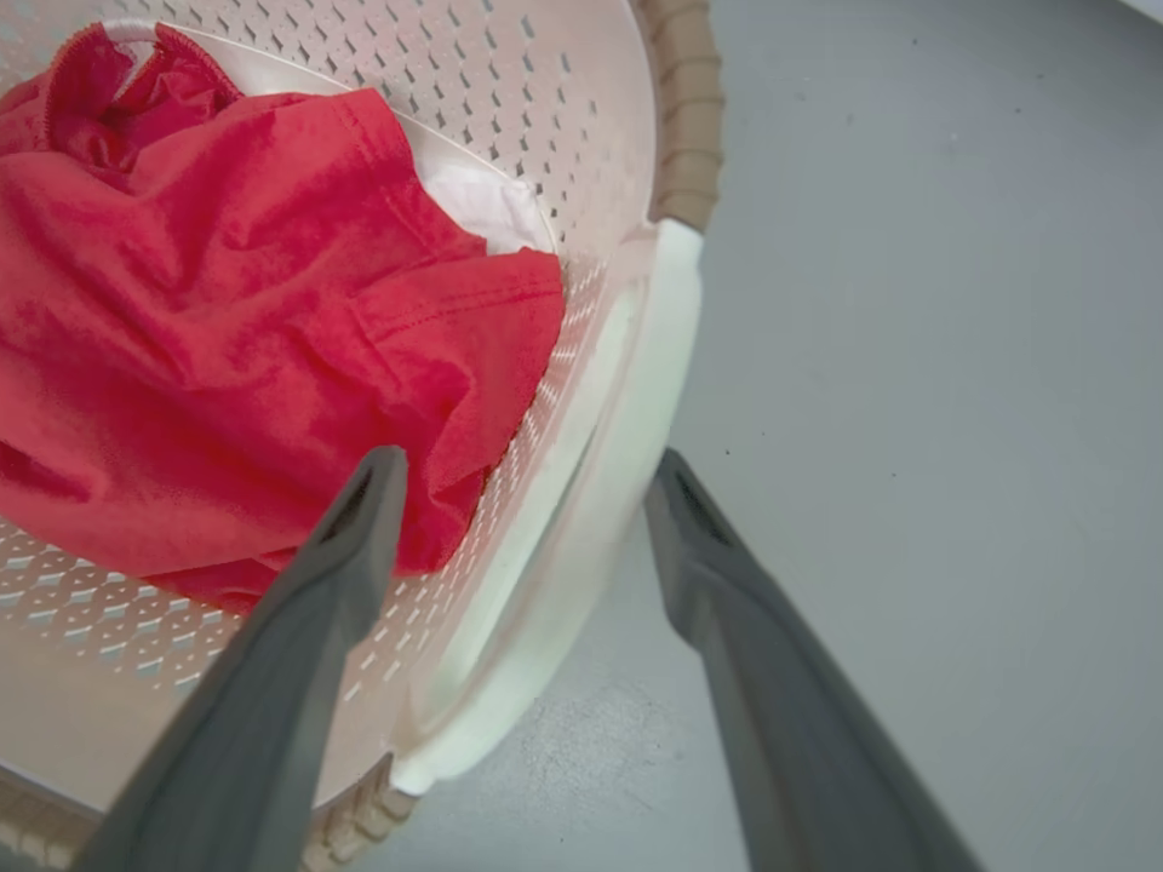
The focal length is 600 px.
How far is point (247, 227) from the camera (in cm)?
20.3
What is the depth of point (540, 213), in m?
0.23
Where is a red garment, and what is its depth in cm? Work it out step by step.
Pixel: (224, 340)
Opposite edges: (132, 576), (313, 94)
Size in pixels = √((313 - 132)² + (576 - 94)²) = 515 px
Actual size ≈ 17.1 cm
Distance = focal length · actual size / size in pixels = 600 · 17.1 / 515 = 19.9 cm
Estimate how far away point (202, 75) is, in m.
0.23
